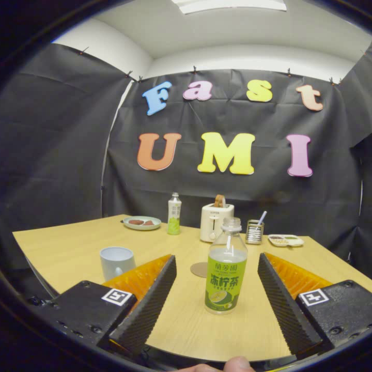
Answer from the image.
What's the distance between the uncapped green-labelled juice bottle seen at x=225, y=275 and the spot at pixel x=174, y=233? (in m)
0.572 meters
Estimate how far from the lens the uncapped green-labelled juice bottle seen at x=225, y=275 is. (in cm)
18.7 centimeters
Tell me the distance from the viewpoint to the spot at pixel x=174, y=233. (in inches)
29.1 inches
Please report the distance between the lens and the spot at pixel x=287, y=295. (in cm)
6.1 centimeters
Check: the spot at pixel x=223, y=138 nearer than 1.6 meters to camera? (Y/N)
Y
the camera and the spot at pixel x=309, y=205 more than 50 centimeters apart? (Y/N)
Y
